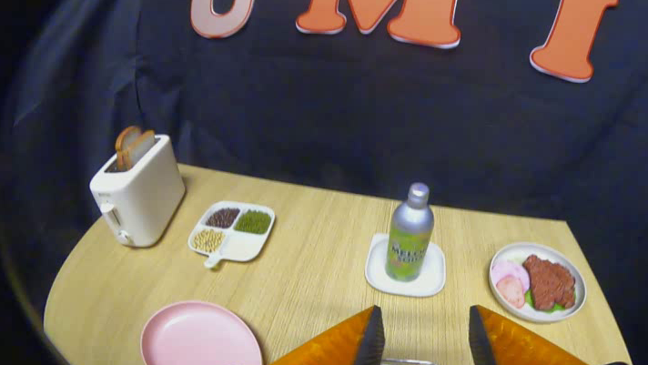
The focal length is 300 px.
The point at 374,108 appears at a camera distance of 64.5 cm.
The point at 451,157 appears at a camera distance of 64.2 cm.
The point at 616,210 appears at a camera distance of 49.8 cm.
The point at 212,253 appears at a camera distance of 51.4 cm.
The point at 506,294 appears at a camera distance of 38.1 cm.
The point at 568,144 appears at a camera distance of 50.3 cm.
